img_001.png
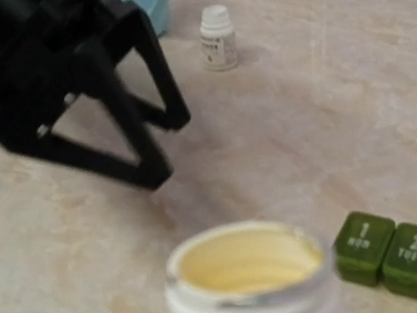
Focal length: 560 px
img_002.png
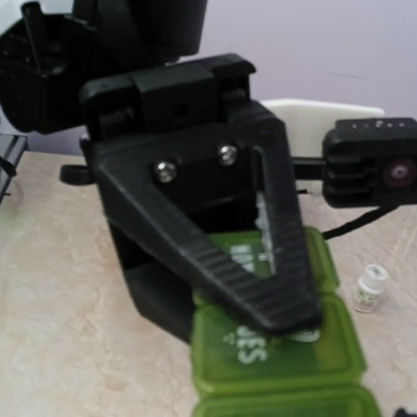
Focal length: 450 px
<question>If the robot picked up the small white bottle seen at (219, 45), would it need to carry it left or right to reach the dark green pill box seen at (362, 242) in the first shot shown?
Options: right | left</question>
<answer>right</answer>
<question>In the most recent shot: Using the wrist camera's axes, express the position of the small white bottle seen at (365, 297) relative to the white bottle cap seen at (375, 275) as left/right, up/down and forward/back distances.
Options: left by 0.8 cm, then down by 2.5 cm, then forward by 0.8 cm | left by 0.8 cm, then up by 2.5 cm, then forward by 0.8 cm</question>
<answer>left by 0.8 cm, then down by 2.5 cm, then forward by 0.8 cm</answer>
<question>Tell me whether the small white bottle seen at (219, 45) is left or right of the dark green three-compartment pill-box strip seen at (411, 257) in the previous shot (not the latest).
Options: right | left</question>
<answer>left</answer>
